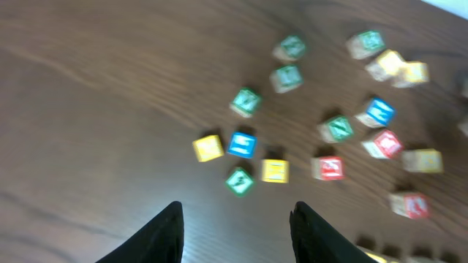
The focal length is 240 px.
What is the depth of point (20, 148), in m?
0.340
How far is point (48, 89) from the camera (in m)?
0.351
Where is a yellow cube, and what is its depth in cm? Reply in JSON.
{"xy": [275, 167], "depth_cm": 32.6}
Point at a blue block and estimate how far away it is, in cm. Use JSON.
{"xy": [381, 110], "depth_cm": 34.2}
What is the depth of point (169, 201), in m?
0.343
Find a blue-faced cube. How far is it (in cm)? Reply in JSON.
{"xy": [243, 145], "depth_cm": 32.6}
